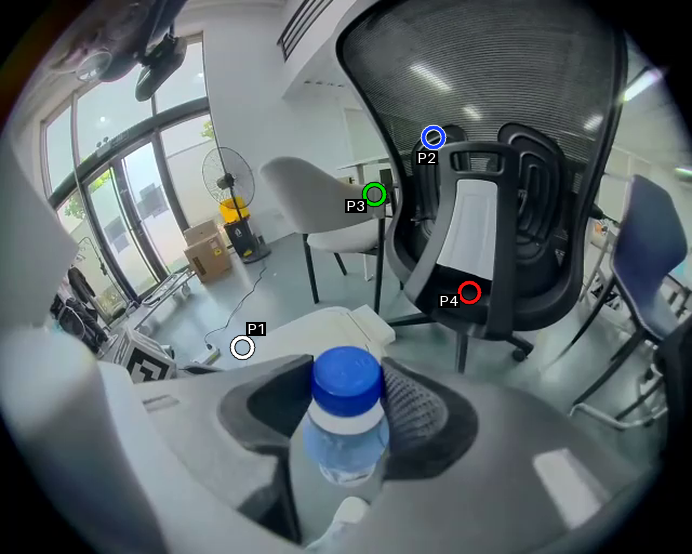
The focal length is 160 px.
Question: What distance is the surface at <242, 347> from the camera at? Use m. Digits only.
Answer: 0.827

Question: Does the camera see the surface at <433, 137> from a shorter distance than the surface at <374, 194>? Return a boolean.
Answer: true

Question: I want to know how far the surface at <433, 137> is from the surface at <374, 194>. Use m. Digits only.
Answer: 0.275

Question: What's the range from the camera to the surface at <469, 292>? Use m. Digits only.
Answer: 0.291

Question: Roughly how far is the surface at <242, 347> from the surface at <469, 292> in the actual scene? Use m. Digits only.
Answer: 1.095

